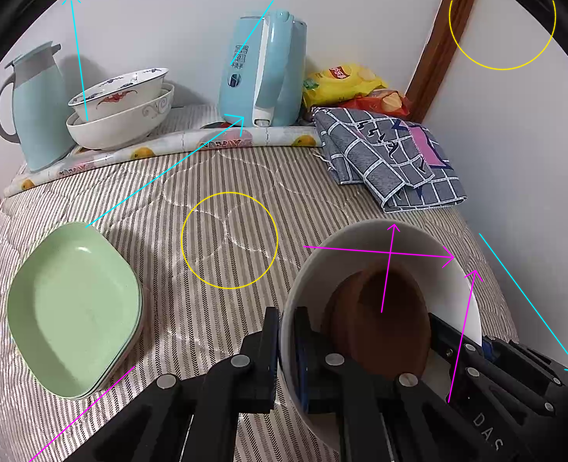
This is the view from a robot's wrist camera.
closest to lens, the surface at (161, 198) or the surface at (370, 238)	surface at (370, 238)
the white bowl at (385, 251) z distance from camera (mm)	132
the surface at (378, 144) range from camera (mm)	344
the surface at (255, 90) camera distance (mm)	315
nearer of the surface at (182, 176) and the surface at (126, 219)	surface at (126, 219)
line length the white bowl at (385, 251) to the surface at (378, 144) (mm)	275
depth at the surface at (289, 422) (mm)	146
